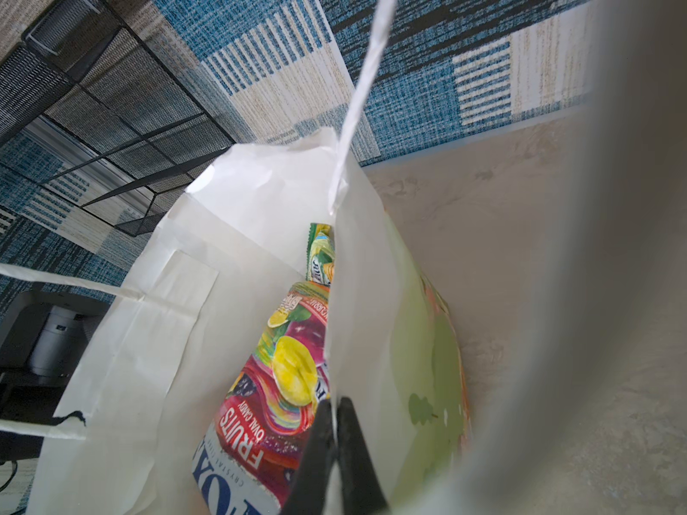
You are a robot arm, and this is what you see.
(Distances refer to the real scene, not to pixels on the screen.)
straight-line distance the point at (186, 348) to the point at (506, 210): 37.4 cm
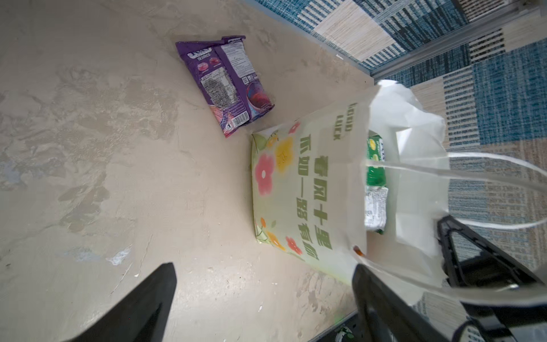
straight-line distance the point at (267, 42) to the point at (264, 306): 52.8 cm
